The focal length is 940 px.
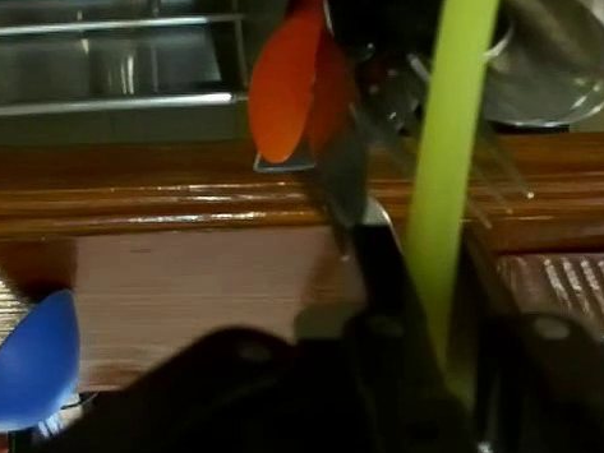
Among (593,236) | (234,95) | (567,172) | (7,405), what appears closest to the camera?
(234,95)

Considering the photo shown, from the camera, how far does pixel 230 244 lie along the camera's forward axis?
1.408 feet

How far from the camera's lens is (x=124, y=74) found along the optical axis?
1.275ft

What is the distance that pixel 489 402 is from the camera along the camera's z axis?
0.13 m

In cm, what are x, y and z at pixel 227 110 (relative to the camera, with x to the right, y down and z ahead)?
(-3.2, -5.0, 40.1)

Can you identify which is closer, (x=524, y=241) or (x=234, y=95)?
(x=234, y=95)

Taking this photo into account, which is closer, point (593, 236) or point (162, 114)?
point (162, 114)

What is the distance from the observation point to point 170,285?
0.47 metres

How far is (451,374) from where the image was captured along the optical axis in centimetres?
14.2

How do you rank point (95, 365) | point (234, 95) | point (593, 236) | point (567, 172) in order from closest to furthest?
point (234, 95) → point (567, 172) → point (593, 236) → point (95, 365)

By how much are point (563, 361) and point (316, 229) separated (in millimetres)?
308

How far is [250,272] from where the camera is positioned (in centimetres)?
46.5

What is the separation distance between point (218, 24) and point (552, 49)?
19.8 cm

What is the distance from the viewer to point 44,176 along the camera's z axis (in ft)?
1.27

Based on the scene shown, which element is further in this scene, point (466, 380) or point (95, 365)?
point (95, 365)

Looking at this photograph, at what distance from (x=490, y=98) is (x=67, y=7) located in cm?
22.6

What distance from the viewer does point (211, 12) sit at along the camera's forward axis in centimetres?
40.3

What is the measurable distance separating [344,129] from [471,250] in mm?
89

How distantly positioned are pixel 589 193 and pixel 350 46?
24.0 centimetres

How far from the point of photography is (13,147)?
1.269 ft

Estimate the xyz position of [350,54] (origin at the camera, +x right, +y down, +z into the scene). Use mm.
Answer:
(13, -46, 249)

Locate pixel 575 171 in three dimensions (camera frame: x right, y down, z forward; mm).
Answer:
(128, -26, 452)

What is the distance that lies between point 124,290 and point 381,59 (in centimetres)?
25.6
